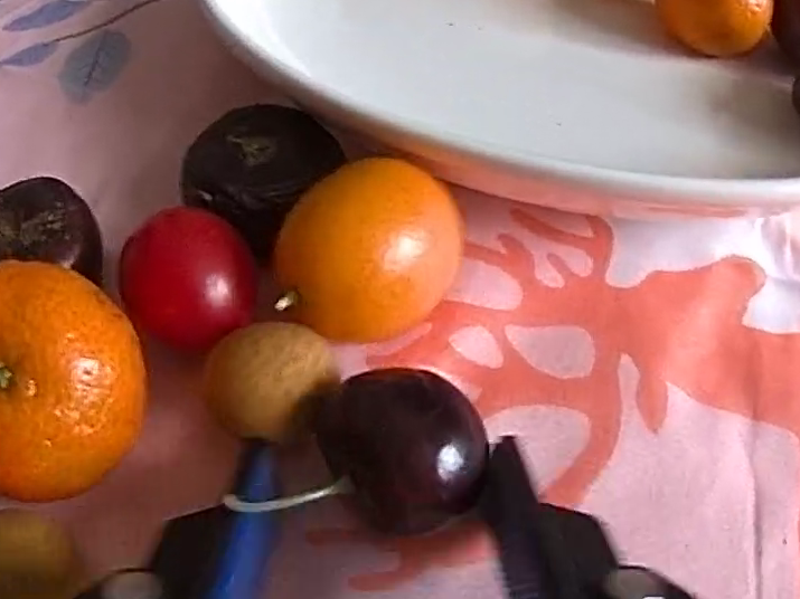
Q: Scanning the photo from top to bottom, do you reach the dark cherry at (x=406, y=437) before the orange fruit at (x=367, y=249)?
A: No.
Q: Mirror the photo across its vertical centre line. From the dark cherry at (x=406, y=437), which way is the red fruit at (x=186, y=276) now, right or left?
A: Right.
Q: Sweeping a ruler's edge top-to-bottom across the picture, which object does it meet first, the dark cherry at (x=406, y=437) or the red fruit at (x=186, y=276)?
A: The red fruit.
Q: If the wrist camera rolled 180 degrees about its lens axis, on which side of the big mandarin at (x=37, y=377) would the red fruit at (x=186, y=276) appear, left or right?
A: Left.
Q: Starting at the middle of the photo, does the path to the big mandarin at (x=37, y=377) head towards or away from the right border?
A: Away from.
